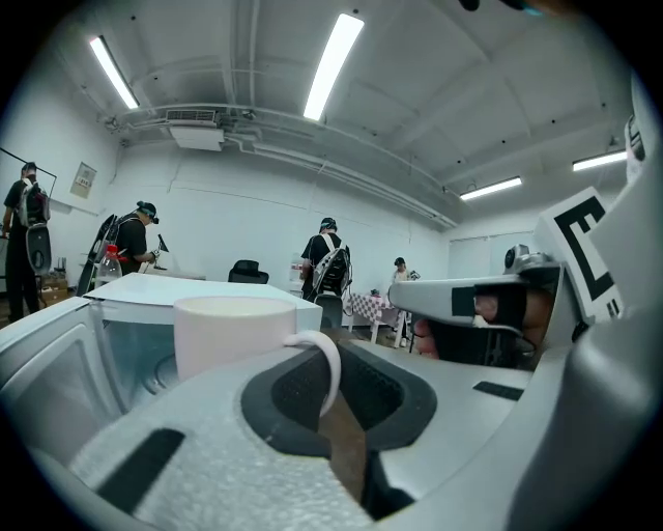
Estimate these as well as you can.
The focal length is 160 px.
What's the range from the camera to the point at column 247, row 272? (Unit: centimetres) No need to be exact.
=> about 162 cm
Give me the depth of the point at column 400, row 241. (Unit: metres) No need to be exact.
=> about 3.36 m
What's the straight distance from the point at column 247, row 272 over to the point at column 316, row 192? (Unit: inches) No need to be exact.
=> about 74 in
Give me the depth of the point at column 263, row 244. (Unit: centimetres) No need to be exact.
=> about 239 cm
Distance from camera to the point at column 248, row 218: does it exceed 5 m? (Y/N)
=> N
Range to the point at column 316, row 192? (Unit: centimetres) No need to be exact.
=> about 270 cm
